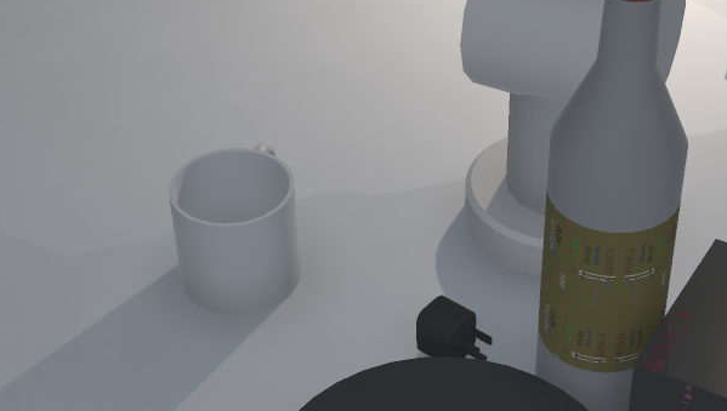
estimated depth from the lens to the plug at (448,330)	0.903 m
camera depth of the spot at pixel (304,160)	1.097 m
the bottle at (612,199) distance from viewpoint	0.778 m
